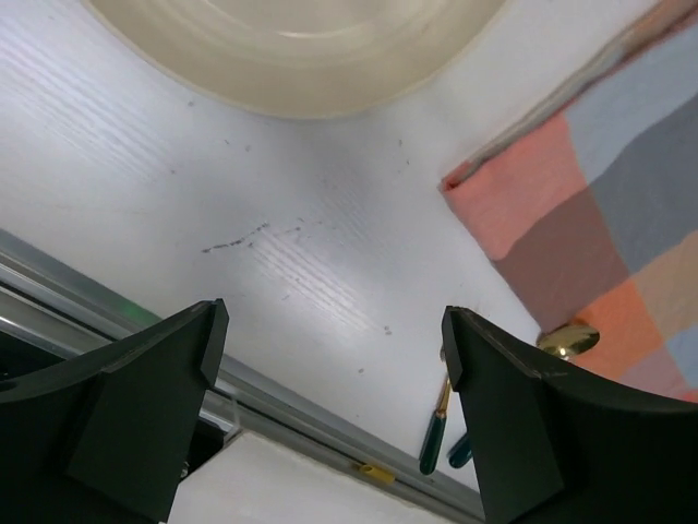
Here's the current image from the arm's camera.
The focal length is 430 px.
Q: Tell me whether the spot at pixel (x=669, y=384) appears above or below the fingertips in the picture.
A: below
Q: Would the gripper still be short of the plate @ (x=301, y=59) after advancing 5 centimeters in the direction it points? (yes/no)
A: yes
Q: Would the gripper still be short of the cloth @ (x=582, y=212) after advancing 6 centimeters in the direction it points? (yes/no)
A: yes
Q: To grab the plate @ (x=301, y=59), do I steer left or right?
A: left
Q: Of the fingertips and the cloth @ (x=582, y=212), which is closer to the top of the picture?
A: the cloth @ (x=582, y=212)
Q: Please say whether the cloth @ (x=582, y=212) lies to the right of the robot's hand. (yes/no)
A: yes
